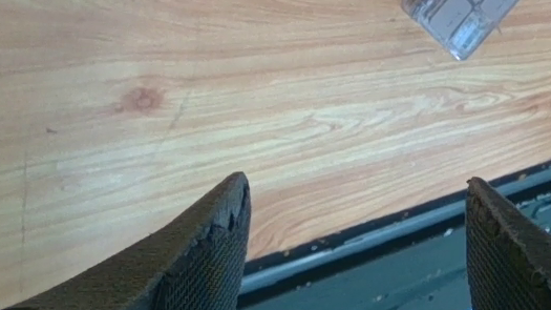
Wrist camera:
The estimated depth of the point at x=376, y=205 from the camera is 15.3 inches.
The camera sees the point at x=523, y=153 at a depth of 17.4 inches.
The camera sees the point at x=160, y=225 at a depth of 12.0 inches.
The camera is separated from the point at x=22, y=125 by 9.4 inches.
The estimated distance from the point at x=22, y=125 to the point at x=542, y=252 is 7.3 inches.
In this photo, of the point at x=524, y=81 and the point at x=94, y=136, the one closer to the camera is the point at x=94, y=136.
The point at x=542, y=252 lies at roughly 3.9 inches from the camera.
